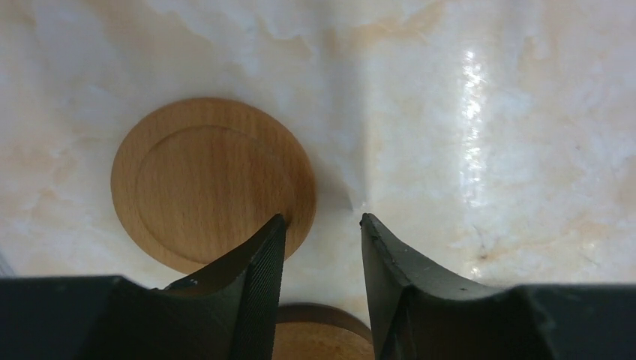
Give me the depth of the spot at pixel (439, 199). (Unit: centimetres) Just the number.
16.2
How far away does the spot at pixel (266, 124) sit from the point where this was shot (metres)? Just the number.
0.139
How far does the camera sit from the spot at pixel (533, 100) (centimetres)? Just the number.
14.5
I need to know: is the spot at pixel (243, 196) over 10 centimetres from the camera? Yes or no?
Yes.
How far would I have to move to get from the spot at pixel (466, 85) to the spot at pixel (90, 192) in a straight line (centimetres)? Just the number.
17.5
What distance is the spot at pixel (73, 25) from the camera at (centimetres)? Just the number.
12.0
